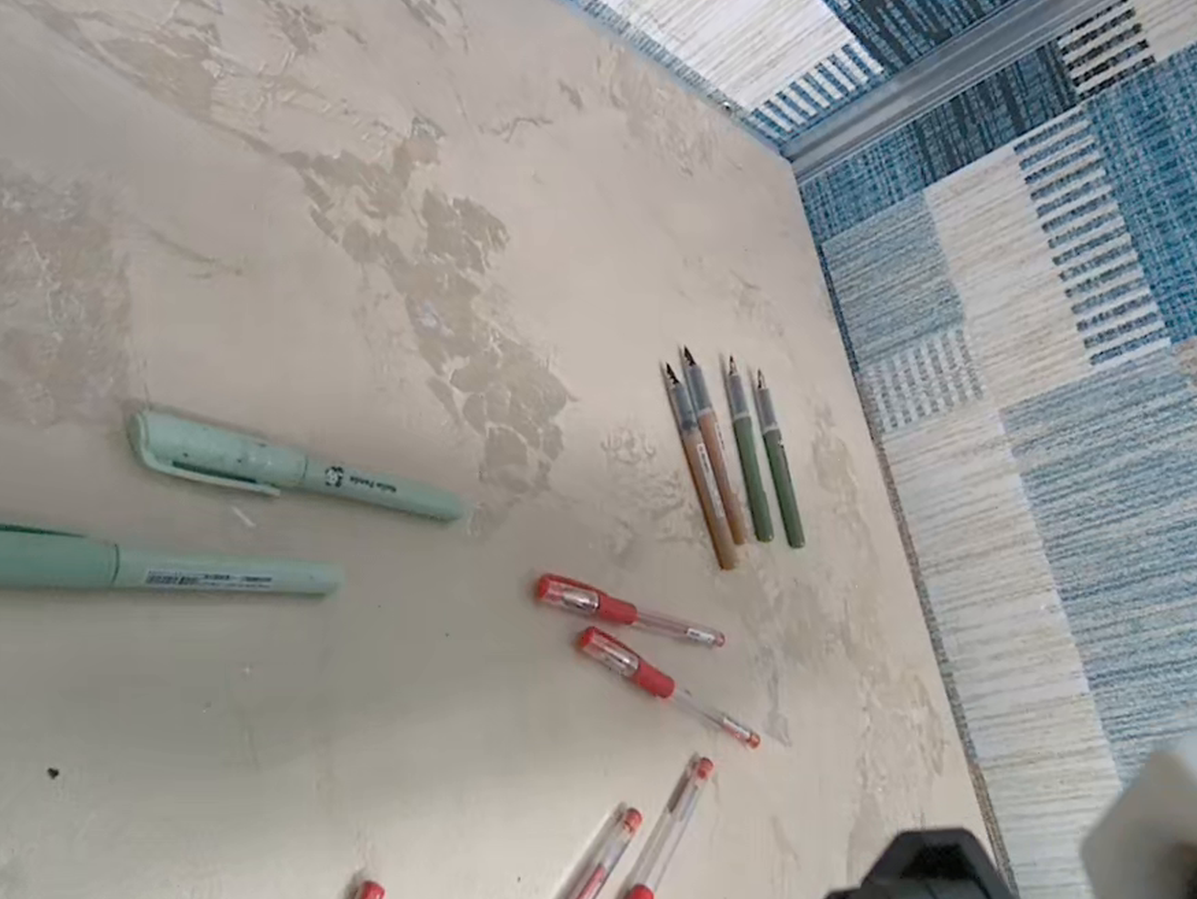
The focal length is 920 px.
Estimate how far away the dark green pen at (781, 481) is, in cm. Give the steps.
Physical size ≈ 12.3 cm
Edges: (757, 374), (796, 547)
Size in pixels = √((796 − 757)² + (547 − 374)²) = 177 px
Distance from the camera = focal length × physical size / size in pixels = 920 × 12.3 / 177 = 63.9 cm
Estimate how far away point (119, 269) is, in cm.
30.5
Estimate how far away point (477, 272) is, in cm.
45.5
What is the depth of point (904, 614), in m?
0.777
